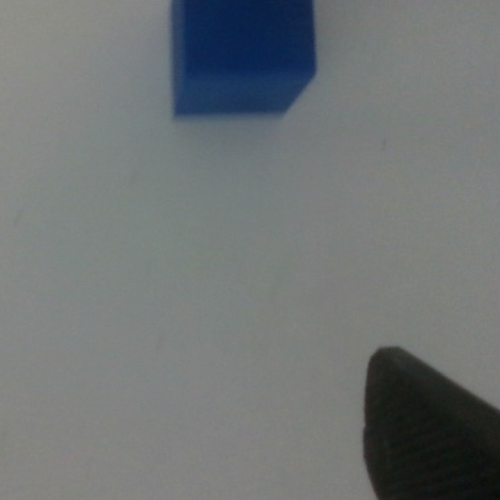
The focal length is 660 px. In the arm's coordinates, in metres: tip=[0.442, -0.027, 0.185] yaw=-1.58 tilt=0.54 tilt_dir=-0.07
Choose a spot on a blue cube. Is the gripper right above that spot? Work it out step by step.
Blue cube: at (244, 57)
Going straight down, the gripper lands at: (154, 367)
Error right in the image: about 0.036 m
Error up in the image: about 0.112 m
Image right, in the arm's axes = (cos(yaw), sin(yaw)) = (cos(-1.58), sin(-1.58)) = (-0.009, -1.000)
Image up, in the arm's axes = (-sin(yaw), cos(yaw)) = (1.000, -0.009)
Move = error right * image right + error up * image up = 0.036 * (-0.009, -1.000) + 0.112 * (1.000, -0.009) = (0.112, -0.037) m
Goal = tip + move = (0.442, -0.027) + (0.112, -0.037) = (0.554, -0.064) m
Distance to move = sqrt(0.112^2 + (-0.037)^2) = 0.118 m
Lined up (within 0.02 m)? 0.118 >= 0.02, so no
